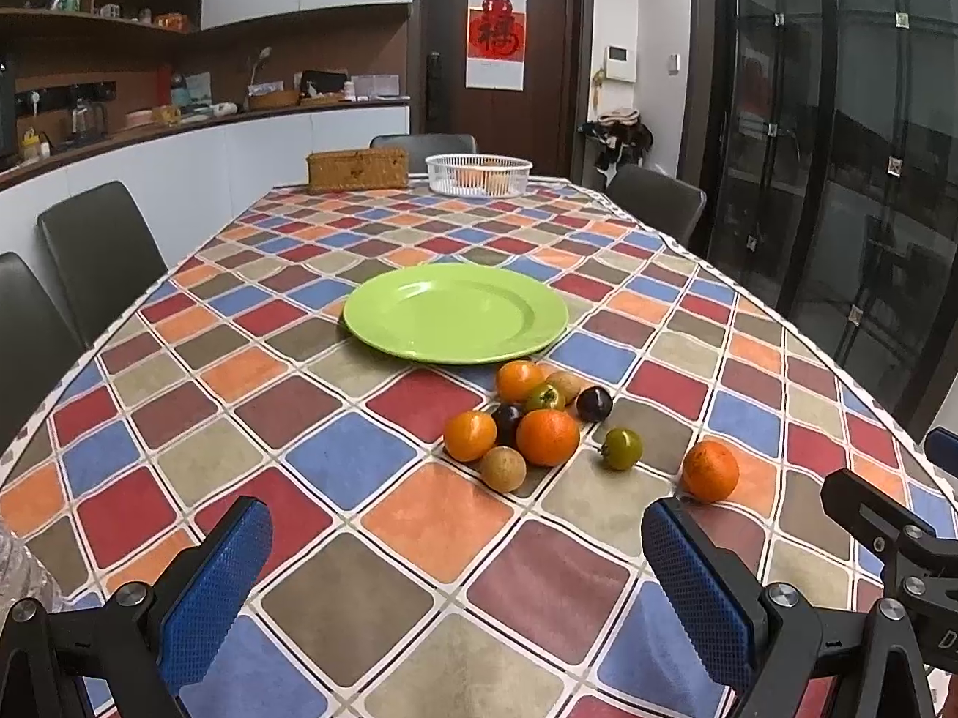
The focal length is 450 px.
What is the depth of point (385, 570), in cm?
22.0
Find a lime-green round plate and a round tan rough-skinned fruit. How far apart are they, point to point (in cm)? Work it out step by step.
Lime-green round plate: pixel (452, 312), depth: about 46.1 cm
Round tan rough-skinned fruit: pixel (505, 470), depth: about 25.8 cm
Gap across the image: about 12.3 cm
Depth gap = 46.1 - 25.8 = 20.3 cm
Distance = sqrt(gap across the image^2 + depth gap^2) = sqrt(12.3^2 + 20.3^2) = 23.7 cm
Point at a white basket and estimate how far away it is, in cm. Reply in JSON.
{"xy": [460, 173], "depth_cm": 93.4}
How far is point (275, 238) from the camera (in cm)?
71.2
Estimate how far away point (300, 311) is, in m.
0.472
